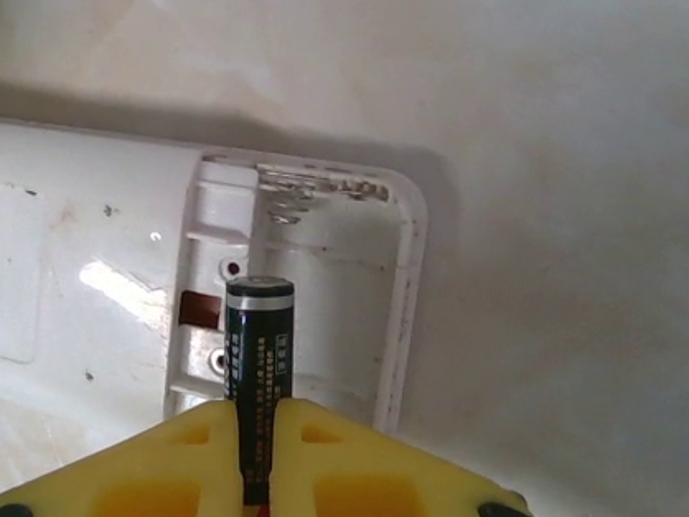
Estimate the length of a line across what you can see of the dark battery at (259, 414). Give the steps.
Actual size ≈ 3.2 cm
Opposite edges: (259, 277), (259, 506)
Size in pixels = 506 - 277 = 229 px
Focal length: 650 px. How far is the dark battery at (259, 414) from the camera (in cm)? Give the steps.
Distance from the camera = focal length × actual size / size in pixels = 650 × 3.2 / 229 = 9.1 cm
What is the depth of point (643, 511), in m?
0.10
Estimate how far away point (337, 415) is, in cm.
8.4
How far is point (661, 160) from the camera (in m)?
0.10
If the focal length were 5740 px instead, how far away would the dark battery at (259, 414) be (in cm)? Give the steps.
Distance from the camera = focal length × actual size / size in pixels = 5740 × 3.2 / 229 = 80.2 cm
